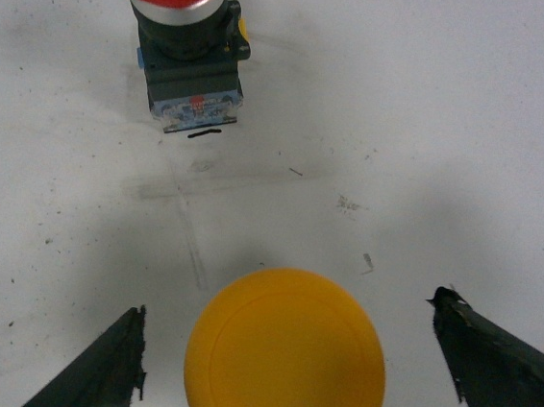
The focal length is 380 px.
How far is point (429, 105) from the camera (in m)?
0.173
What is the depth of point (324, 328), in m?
0.073
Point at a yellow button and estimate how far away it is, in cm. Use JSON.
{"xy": [284, 368], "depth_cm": 7.1}
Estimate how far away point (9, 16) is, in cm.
17.6
